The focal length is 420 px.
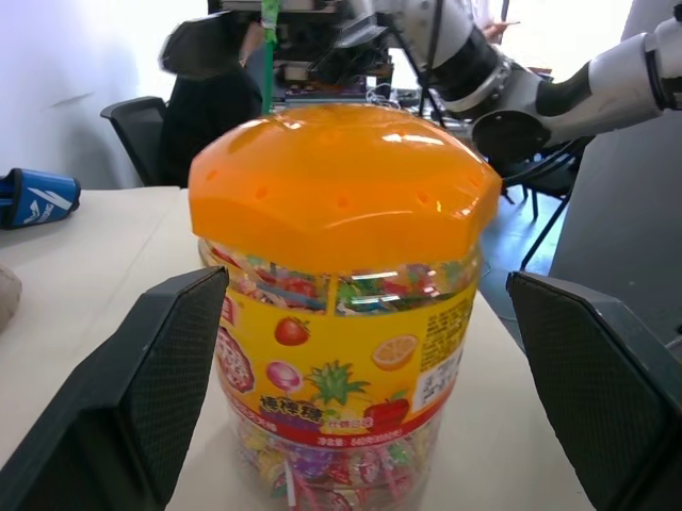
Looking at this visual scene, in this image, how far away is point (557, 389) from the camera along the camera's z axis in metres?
0.080

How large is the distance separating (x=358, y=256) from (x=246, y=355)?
6.8 centimetres

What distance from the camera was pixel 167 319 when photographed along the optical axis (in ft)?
0.224

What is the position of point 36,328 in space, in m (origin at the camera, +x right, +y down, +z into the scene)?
(-0.267, 0.064, 0.363)

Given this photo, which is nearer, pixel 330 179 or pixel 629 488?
pixel 629 488

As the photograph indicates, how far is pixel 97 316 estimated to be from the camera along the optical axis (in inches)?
15.03

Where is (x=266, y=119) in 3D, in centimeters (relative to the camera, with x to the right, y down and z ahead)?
(-3.0, -5.6, 17.2)

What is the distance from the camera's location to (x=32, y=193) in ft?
1.709

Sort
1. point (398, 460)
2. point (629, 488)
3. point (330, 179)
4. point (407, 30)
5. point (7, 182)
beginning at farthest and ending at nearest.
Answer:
point (7, 182), point (407, 30), point (398, 460), point (330, 179), point (629, 488)

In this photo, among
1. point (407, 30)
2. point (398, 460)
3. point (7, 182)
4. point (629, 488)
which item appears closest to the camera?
point (629, 488)

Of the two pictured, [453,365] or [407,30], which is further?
[407,30]

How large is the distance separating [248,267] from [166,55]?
0.417 ft

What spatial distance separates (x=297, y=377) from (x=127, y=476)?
0.106 m

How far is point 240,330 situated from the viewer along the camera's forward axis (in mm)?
167

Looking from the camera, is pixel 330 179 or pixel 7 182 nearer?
pixel 330 179

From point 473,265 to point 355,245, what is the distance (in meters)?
0.054

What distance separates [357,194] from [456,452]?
0.204 metres

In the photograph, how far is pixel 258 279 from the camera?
0.151 meters

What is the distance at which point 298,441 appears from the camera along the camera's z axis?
0.184 m

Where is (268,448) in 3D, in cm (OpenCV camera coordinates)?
(-3.6, 9.6, 20.7)

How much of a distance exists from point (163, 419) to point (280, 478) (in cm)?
17.4

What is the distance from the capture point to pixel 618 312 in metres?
0.071

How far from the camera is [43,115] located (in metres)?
0.847
